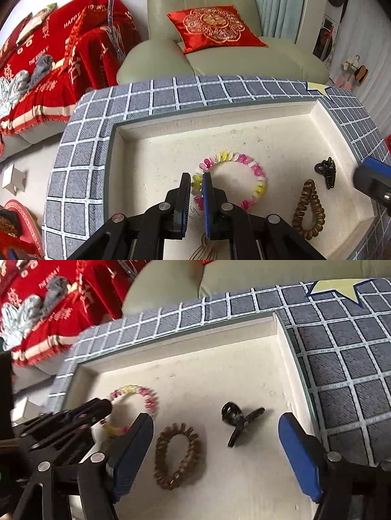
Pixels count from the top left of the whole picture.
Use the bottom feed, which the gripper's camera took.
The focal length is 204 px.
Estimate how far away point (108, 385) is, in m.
0.257
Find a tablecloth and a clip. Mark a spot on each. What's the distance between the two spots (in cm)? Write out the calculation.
Tablecloth: pixel (386, 376), depth ≈ 15.4 cm
Clip: pixel (240, 422), depth ≈ 16.2 cm
Offset across the image ≈ 15.8 cm
Depth offset = 16.2 - 15.4 = 0.8 cm
Distance = √(offset across the image² + depth offset²) = √(15.8² + 0.8²) = 15.8 cm
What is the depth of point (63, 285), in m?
1.066
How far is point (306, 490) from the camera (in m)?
0.067
